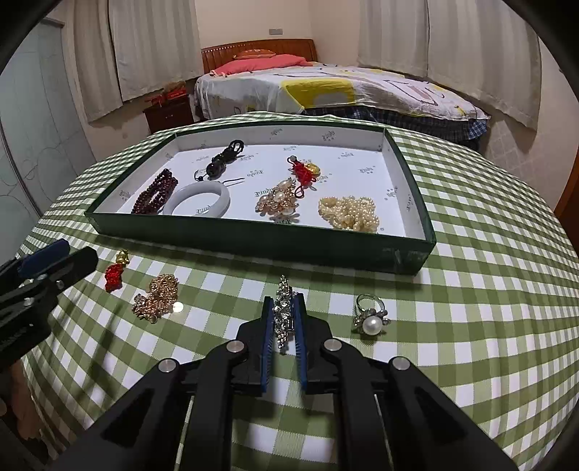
Operator: Point to the long sparkly brooch.
Robot: (283, 312)
Operator: Camera-to-tray at (252, 244) range? Use m. Tell me briefly.
Robot: 0.148 metres or so.
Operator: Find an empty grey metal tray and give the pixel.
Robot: I can't answer that: there isn't an empty grey metal tray in the photo.
